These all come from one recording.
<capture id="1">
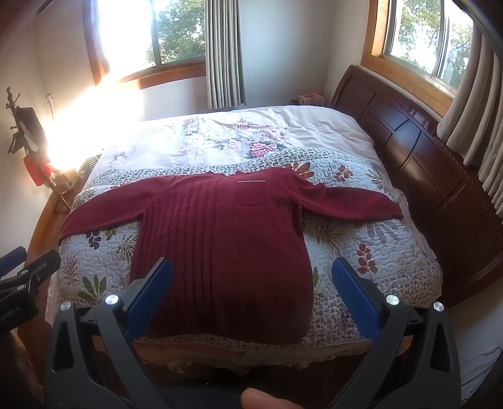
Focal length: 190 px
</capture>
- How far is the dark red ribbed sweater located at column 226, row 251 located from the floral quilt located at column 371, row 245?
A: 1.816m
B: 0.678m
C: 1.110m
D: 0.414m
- D
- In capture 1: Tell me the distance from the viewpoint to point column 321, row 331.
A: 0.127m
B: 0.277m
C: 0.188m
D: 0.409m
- D
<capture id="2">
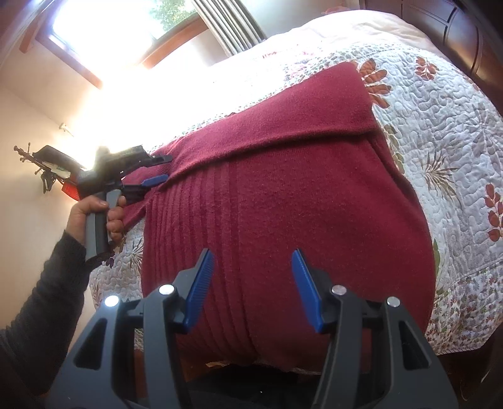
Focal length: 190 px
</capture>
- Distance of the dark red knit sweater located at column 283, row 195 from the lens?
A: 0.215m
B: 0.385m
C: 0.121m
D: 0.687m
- A
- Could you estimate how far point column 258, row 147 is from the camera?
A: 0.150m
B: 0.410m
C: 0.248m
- C
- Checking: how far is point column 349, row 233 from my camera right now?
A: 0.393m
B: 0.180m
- B
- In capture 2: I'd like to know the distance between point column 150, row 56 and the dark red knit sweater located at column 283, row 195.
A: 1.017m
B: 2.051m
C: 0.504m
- B
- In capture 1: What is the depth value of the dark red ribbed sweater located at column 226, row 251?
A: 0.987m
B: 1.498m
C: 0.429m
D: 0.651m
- C
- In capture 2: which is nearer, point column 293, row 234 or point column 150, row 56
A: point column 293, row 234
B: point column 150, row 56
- A
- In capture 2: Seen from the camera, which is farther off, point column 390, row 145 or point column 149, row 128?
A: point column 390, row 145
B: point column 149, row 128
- B
